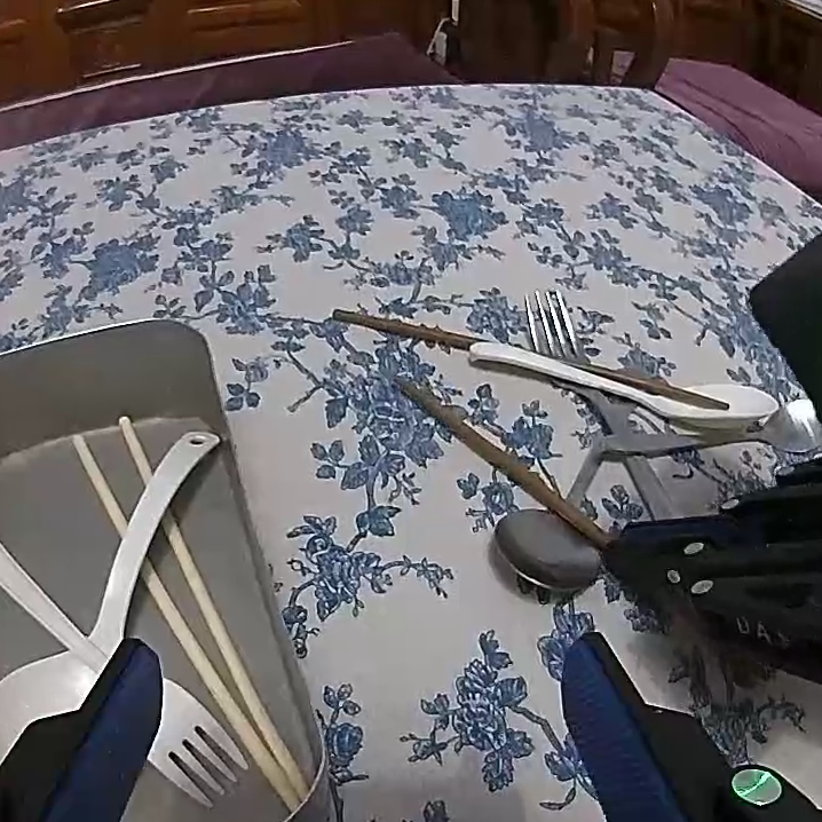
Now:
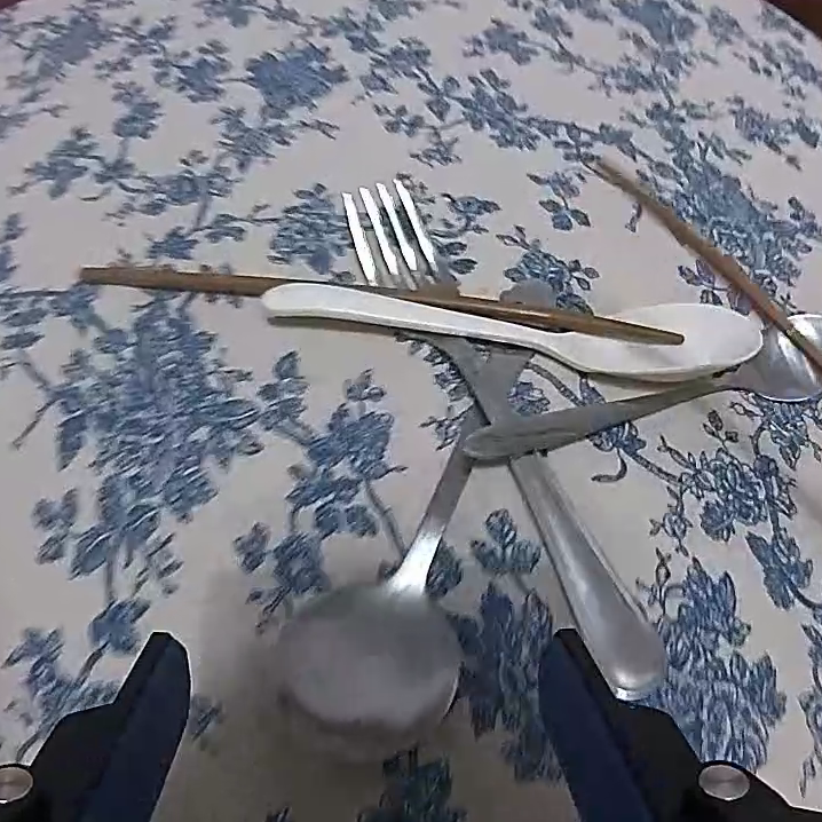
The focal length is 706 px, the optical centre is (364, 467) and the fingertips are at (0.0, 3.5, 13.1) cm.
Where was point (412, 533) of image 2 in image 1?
[567, 491]
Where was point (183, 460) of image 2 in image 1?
[419, 433]
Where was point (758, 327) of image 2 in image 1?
[775, 401]
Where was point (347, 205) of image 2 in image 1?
[517, 303]
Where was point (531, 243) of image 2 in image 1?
[634, 344]
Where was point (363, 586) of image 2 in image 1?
[540, 510]
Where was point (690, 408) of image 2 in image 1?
[732, 447]
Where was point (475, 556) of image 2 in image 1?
[605, 507]
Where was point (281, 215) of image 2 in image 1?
[473, 303]
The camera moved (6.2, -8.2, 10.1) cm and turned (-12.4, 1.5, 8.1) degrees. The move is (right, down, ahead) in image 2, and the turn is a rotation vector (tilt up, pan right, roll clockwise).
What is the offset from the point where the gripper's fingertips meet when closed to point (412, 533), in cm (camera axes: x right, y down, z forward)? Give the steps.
Same point in image 1: (567, 491)
Lens distortion: small
Corrected for the turn = (567, 491) rotated by (12.4, -1.5, -8.1) degrees = (542, 309)
Disparity in y = 309 - 533 = -224 px
Pixels from centre = 309 - 467 = -158 px
Depth = (focal length * move down - pixels from centre * move ahead) / disparity = (706 * (-8.2) - (-158) * 10.1) / (-224) = (-5789.2 - (-1595.8)) / (-224) = -4193.4 / (-224) = 18.7 cm
Right of the camera = (x - centre x) * depth / focal length = (412 - 364) * 18.7 / 706 = 1.3 cm
Down from the camera = (y - centre y) * depth / focal length = (533 - 467) * 18.7 / 706 = 1.7 cm
From the fingertips = (right, down, depth) - fingertips = (1.3, 1.7, 18.7) - (0.0, 3.5, 13.1) = (1.3, -1.8, 5.6) cm
Between the fingers? no
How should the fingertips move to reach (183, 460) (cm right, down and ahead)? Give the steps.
Same point in image 1: (419, 433)
Lens distortion: small
Corrected for the turn = (419, 433) rotated by (12.4, -1.5, -8.1) degrees = (385, 270)
Disparity in x = 385 - 183 = 202 px
Pixels from centre = 385 - 364 = 21 px
Depth = (focal length * move right - pixels from centre * move ahead) / disparity = (706 * 6.2 - 21 * 10.1) / 202 = (4377.2 - 212.1) / 202 = 4165.1 / 202 = 20.6 cm
Right of the camera = (x - centre x) * depth / focal length = (183 - 364) * 20.6 / 706 = -5.3 cm
Down from the camera = (y - centre y) * depth / focal length = (460 - 467) * 20.6 / 706 = -0.2 cm
From the fingertips = (right, down, depth) - fingertips = (-5.3, -0.2, 20.6) - (0.0, 3.5, 13.1) = (-5.3, -3.7, 7.5) cm
Between the fingers? no
